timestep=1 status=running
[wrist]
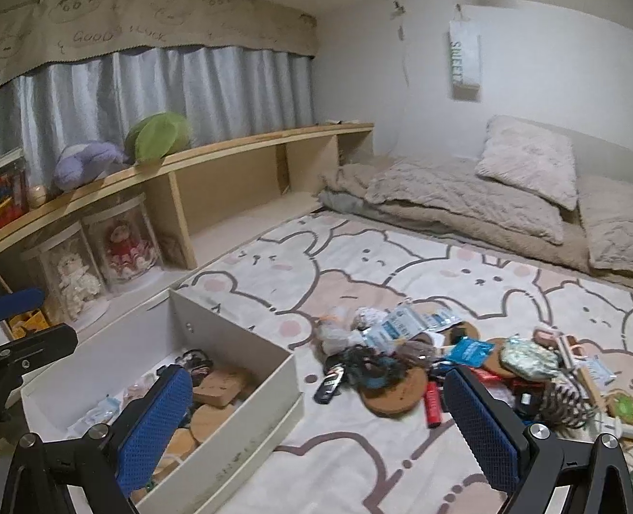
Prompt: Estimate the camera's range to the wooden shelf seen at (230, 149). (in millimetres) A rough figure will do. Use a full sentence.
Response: The z-distance from the camera to the wooden shelf seen at (230, 149) is 702 millimeters.

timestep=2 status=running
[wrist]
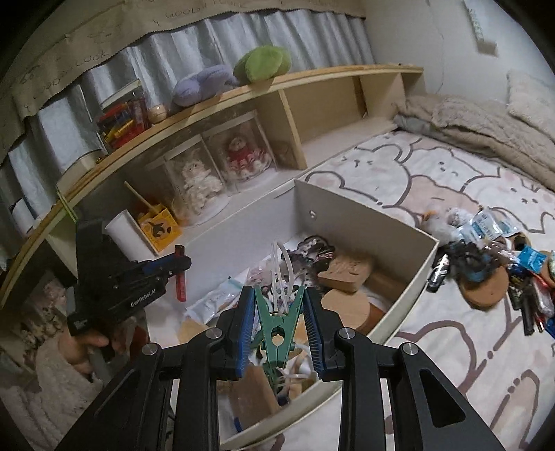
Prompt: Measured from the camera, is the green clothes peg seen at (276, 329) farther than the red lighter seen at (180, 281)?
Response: no

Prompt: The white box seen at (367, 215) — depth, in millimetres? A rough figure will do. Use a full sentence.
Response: From the viewpoint of this photo, the white box seen at (367, 215) is 265 millimeters away.

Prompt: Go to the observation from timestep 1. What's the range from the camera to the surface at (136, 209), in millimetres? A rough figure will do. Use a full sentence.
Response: From the lens, the surface at (136, 209) is about 612 millimeters away.

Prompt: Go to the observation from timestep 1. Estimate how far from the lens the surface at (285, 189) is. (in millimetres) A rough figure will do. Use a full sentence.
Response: From the lens, the surface at (285, 189) is about 1294 millimeters away.

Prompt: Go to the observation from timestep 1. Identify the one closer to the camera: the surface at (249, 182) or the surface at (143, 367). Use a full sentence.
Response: Between the surface at (143, 367) and the surface at (249, 182), the nearer to the camera turns out to be the surface at (143, 367).

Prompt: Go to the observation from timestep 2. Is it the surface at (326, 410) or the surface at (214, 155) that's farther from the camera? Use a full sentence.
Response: Of the two, the surface at (326, 410) and the surface at (214, 155), the farther is the surface at (214, 155).

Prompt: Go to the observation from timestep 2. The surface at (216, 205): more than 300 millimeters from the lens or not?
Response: yes

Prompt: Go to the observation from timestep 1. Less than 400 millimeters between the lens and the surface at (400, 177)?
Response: no

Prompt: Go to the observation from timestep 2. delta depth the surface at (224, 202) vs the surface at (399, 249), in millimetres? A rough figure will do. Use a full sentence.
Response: How much farther the surface at (224, 202) is than the surface at (399, 249) from the camera: 345 millimeters.

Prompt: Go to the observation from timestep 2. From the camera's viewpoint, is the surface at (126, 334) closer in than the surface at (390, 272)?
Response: yes

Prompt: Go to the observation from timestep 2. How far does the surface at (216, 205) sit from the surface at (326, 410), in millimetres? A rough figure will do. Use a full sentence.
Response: The distance of the surface at (326, 410) from the surface at (216, 205) is about 532 millimeters.

